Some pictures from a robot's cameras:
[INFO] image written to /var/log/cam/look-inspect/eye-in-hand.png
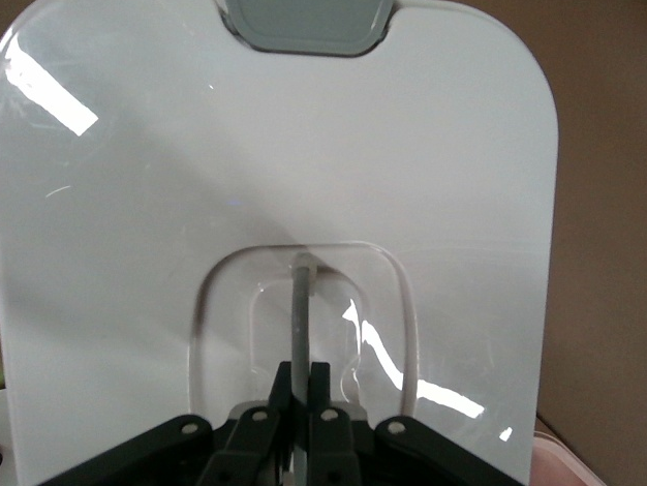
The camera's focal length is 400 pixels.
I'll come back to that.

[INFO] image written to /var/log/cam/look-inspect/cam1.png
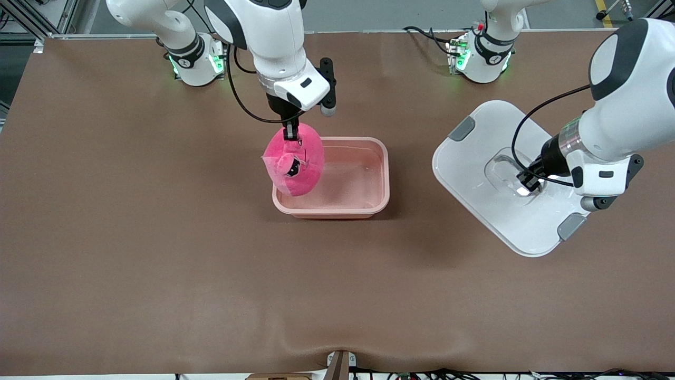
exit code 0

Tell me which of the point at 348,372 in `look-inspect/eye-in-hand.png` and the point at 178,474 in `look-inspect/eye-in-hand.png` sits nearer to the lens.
point at 178,474 in `look-inspect/eye-in-hand.png`
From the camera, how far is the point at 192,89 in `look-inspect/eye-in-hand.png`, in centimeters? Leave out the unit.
14.7
